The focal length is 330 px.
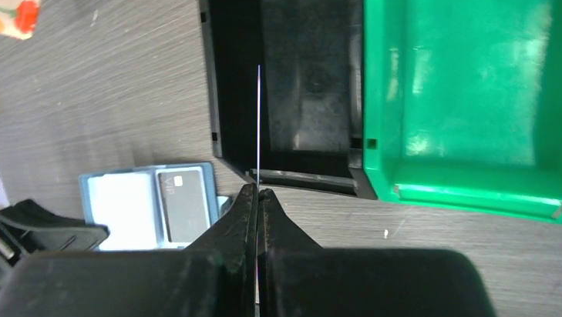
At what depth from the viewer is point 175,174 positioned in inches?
14.73

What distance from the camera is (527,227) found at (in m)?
0.248

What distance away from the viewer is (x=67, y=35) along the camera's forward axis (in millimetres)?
432

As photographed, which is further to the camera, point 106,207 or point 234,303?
point 106,207

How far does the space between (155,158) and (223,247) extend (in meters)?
0.363

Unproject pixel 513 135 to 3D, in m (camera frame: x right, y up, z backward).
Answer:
(0.160, 0.016, -0.236)

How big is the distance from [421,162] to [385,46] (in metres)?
0.110

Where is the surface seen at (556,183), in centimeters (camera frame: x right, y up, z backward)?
(17.1, -1.6, -21.4)

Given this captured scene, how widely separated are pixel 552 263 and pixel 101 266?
308 millimetres

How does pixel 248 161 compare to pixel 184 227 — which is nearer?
pixel 248 161

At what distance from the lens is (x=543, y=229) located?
9.60 inches

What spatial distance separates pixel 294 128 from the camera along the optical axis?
0.311 metres

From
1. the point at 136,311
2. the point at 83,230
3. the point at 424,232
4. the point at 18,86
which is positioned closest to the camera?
the point at 136,311

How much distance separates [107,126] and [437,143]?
1.312 feet

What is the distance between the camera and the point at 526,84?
0.225 metres

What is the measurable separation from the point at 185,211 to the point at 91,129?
206 mm

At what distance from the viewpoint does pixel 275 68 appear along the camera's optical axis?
0.303 meters

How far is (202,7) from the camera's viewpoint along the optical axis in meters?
0.233

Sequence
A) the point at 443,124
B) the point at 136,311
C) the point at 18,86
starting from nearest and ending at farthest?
the point at 136,311 < the point at 443,124 < the point at 18,86

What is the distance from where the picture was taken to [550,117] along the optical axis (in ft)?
0.733

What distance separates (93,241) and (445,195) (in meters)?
0.357

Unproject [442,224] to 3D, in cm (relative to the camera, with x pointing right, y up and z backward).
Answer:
(13.0, -5.3, -27.4)

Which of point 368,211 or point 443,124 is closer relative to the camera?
point 443,124
